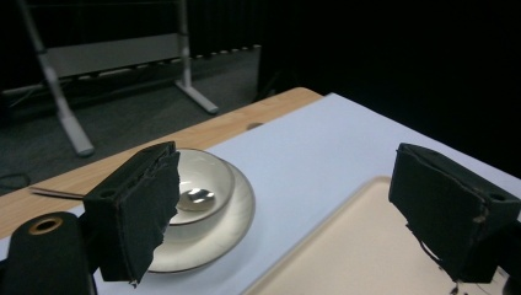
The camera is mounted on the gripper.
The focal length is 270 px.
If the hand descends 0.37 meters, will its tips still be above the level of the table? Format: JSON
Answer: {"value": false}
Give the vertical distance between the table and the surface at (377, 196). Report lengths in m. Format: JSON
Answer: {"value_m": 0.00}
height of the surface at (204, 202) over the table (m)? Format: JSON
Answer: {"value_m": 0.03}
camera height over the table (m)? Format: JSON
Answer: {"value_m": 0.28}
